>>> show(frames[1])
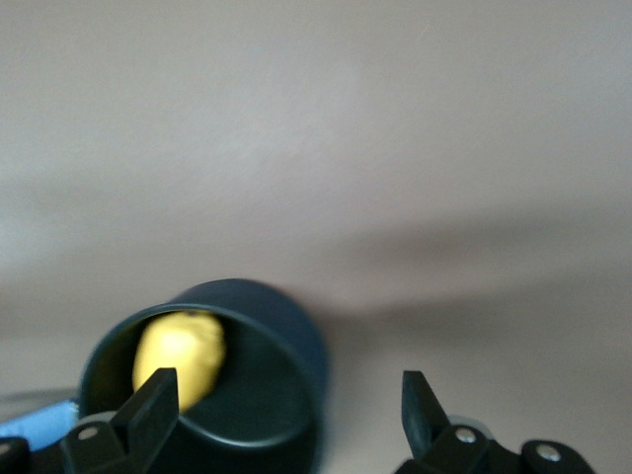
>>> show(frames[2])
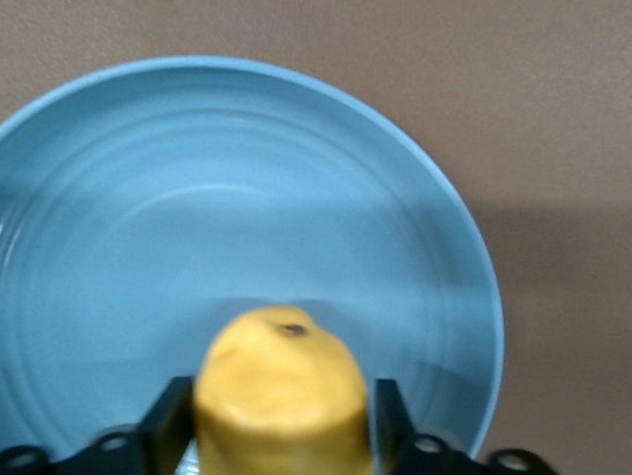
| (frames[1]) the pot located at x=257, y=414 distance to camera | 33 cm |
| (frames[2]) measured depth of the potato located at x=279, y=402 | 13 cm |
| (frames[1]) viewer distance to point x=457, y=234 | 29 cm |
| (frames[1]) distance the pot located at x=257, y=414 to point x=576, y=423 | 26 cm |
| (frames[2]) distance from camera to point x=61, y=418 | 18 cm |
